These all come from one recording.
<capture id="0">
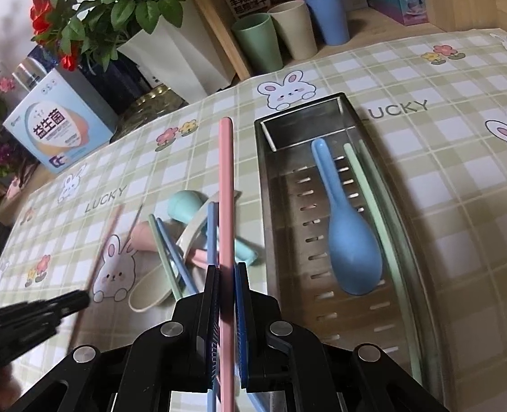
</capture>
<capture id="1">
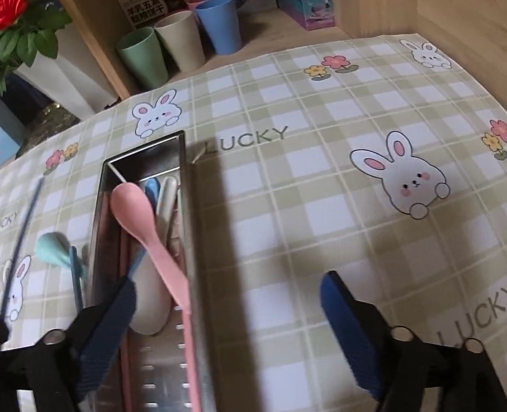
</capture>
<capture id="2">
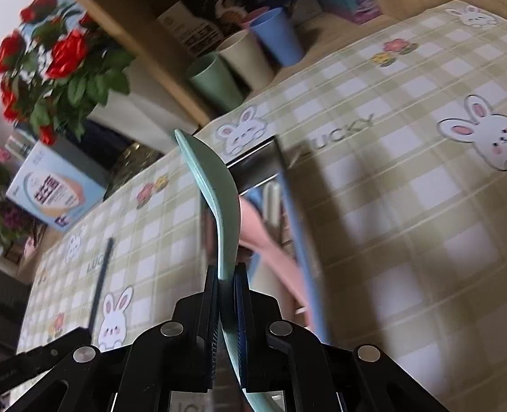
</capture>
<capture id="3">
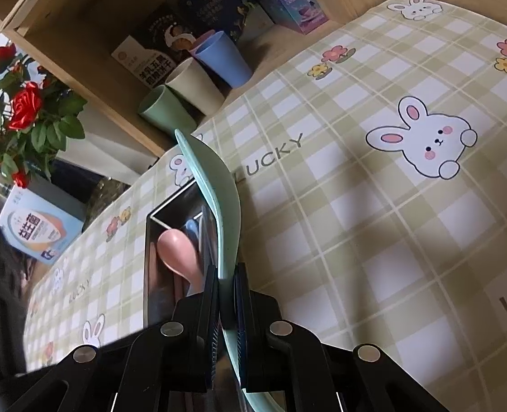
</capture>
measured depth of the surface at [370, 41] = 311 millimetres
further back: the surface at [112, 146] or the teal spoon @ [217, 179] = the surface at [112, 146]
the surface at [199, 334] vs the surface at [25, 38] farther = the surface at [25, 38]
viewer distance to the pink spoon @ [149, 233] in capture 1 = 226 millimetres
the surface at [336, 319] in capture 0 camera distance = 174 millimetres
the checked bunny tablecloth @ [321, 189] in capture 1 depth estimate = 244 millimetres
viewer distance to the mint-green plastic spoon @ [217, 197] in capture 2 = 113 millimetres
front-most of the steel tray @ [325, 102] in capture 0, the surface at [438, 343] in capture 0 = the surface at [438, 343] in capture 0
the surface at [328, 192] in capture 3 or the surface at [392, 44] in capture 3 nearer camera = the surface at [328, 192] in capture 3
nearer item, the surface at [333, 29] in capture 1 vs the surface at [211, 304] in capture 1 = the surface at [211, 304] in capture 1
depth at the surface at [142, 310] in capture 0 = 212 millimetres
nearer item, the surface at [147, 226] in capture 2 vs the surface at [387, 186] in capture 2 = the surface at [387, 186] in capture 2
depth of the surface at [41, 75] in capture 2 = 310 millimetres
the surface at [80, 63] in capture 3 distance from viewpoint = 376 millimetres
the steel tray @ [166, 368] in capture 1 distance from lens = 182 millimetres
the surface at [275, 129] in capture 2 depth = 350 millimetres
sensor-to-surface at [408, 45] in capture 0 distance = 338 millimetres
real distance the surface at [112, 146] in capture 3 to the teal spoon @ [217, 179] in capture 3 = 432 millimetres
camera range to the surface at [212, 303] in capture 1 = 206 millimetres
